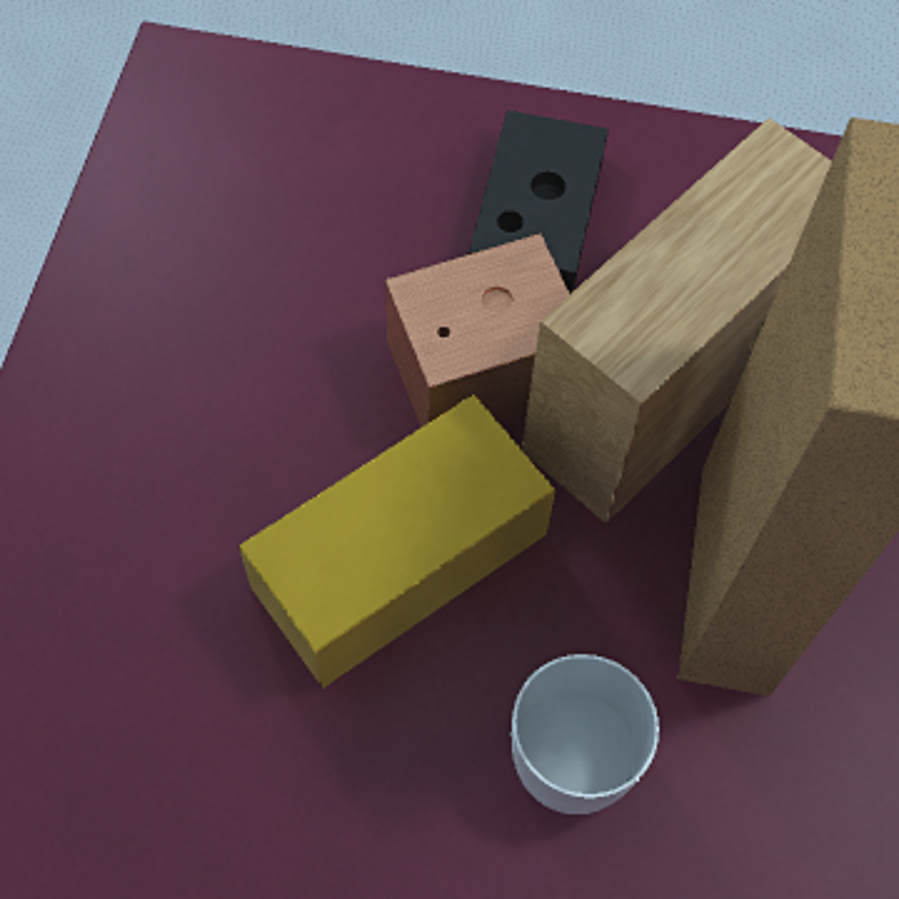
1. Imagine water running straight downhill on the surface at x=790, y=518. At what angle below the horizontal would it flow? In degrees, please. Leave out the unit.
90
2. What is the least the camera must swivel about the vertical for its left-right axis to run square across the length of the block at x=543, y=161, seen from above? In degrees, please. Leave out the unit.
11
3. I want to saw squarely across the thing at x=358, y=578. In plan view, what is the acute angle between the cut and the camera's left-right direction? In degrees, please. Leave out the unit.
51
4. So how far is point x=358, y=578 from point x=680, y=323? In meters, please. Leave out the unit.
0.17
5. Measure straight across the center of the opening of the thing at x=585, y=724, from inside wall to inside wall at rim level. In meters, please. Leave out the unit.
0.06
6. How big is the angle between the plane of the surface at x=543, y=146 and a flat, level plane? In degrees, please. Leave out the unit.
0
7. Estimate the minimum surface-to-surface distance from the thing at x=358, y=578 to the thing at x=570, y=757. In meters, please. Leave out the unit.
0.06
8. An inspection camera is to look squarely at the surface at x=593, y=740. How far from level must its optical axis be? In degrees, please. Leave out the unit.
90
